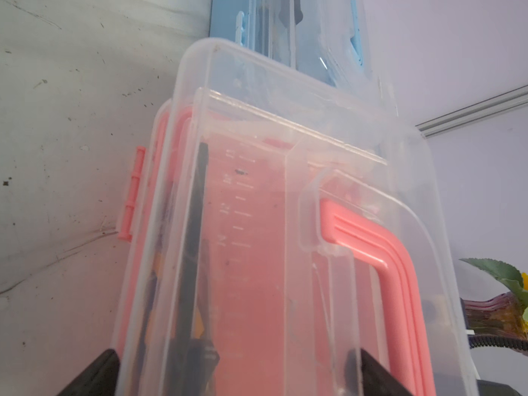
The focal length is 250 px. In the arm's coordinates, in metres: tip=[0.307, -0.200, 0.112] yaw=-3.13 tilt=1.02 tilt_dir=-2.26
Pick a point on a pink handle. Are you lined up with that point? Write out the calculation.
Pink handle: at (346, 229)
Where the gripper would land if it went straight down: (125, 333)
Error right in the picture: about 0.033 m
Error up in the picture: about 0.049 m
Picture right, in the arm's axes = (cos(yaw), sin(yaw)) = (cos(-3.13), sin(-3.13)) = (-1.000, -0.012)
Picture up, in the arm's axes = (-sin(yaw), cos(yaw)) = (0.012, -1.000)
Move = error right * picture right + error up * picture up = 0.033 * (-1.000, -0.012) + 0.049 * (0.012, -1.000) = (-0.032, -0.049) m
New position = tip + move = (0.307, -0.200) + (-0.032, -0.049) = (0.275, -0.249) m
Length of the move = sqrt((-0.032)^2 + (-0.049)^2) = 0.059 m
Lined up (within 0.02 m)? 0.059 >= 0.02, so no
